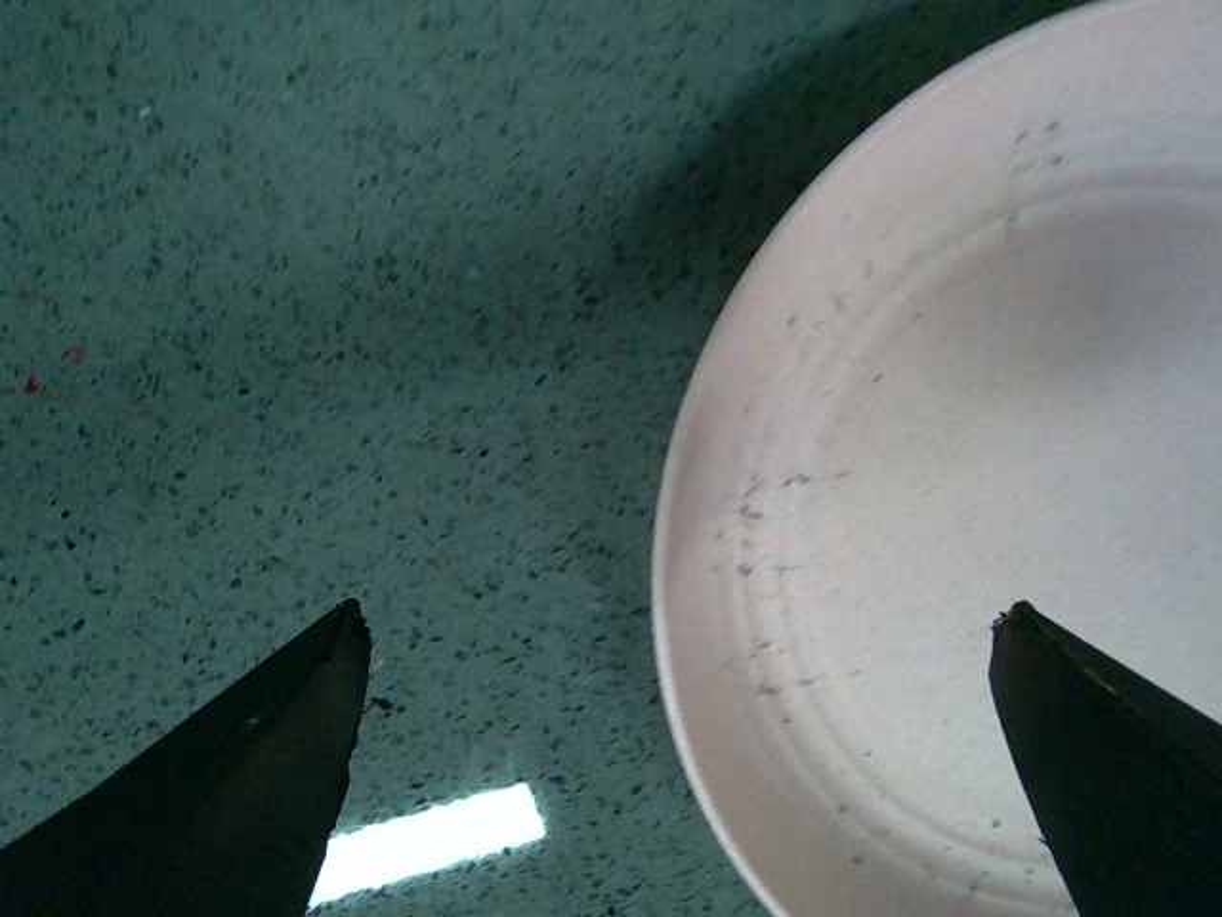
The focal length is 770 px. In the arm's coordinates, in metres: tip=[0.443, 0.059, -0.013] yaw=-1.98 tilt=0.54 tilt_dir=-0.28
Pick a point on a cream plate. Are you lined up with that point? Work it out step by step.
Cream plate: at (951, 411)
Spot straight below the gripper: (670, 582)
Gap right in the image ≈ 0.063 m
Gap up in the image ≈ 0.037 m
Image right, in the arm's axes = (cos(yaw), sin(yaw)) = (cos(-1.98), sin(-1.98)) = (-0.398, -0.917)
Image up, in the arm's axes = (-sin(yaw), cos(yaw)) = (0.917, -0.398)
Move = gap right · image right + gap up · image up = 0.063 · (-0.398, -0.917) + 0.037 · (0.917, -0.398) = (0.009, -0.072) m
Target = tip + move = (0.443, 0.059) + (0.009, -0.072) = (0.452, -0.013) m
Distance to move = √(0.009² + (-0.072)²) = 0.073 m
Lined up (within 0.02 m)? 0.073 ≥ 0.02, so no
